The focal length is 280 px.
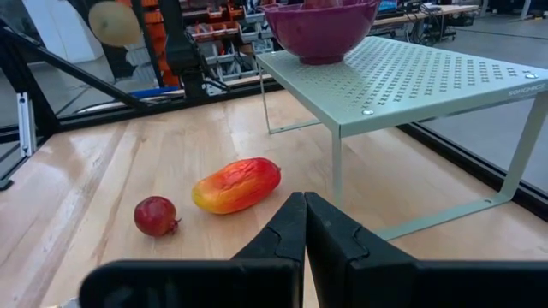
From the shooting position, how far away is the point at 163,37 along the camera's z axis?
8.232 feet

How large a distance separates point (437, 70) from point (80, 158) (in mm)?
644

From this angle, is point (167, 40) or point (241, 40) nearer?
point (167, 40)

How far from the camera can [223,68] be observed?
2.359m

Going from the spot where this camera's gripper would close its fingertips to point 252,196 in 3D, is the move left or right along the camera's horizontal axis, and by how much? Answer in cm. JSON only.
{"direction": "left", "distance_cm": 4.1}

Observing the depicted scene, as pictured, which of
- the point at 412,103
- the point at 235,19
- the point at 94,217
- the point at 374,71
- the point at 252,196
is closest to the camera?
the point at 412,103

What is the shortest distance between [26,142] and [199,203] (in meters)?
0.525

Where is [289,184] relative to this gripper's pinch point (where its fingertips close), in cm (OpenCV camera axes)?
(1.1, 2.7, 30.6)

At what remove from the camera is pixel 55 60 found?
615 mm

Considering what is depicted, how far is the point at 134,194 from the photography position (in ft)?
1.416

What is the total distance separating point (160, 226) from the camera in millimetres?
330

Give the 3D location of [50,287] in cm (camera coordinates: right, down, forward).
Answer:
(-24.7, 14.7, 29.8)

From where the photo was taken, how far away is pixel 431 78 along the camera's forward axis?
0.291 meters

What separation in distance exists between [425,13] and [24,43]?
290.5 cm

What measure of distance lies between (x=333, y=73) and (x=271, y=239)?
310 mm

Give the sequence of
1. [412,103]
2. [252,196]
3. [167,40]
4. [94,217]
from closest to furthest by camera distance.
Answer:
[412,103] < [252,196] < [94,217] < [167,40]

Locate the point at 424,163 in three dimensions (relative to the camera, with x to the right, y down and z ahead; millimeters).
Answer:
(230, 15, 422)

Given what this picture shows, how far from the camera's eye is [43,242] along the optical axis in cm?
35.9

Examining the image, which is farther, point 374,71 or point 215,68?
point 215,68

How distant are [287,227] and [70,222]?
0.440m

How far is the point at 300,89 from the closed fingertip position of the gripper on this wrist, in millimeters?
215

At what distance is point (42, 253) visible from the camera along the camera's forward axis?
0.343m

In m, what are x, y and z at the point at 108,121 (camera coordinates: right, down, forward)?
(-0.435, -0.084, 0.711)

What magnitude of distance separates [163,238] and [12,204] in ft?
0.997

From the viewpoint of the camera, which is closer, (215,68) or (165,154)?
(165,154)

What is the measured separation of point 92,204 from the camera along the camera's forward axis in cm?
42.1

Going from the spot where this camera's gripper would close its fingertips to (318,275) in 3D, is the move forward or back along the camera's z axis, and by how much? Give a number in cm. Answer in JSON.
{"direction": "back", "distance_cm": 2.9}
